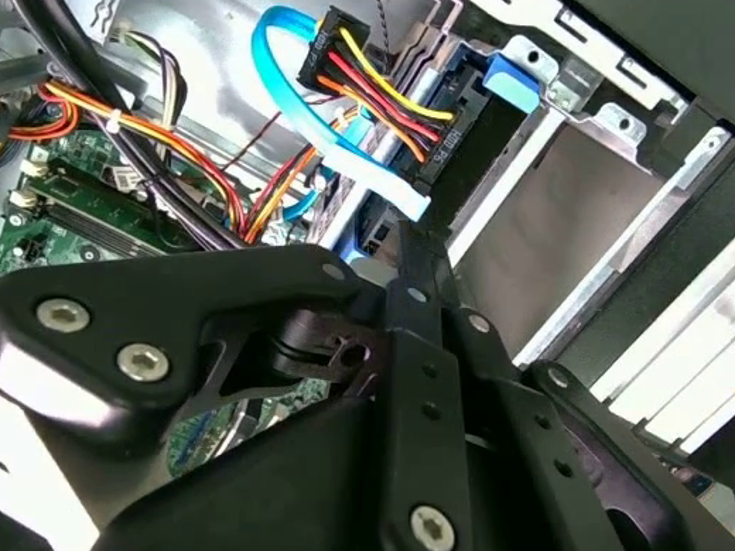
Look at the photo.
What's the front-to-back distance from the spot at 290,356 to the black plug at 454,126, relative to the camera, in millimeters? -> 57
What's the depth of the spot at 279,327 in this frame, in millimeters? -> 106
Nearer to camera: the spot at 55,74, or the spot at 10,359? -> spot at 10,359
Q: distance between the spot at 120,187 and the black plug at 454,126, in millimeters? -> 207
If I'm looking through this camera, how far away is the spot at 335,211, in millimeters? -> 217
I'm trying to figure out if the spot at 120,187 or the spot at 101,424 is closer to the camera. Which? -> spot at 101,424
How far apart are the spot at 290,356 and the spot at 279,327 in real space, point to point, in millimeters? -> 7
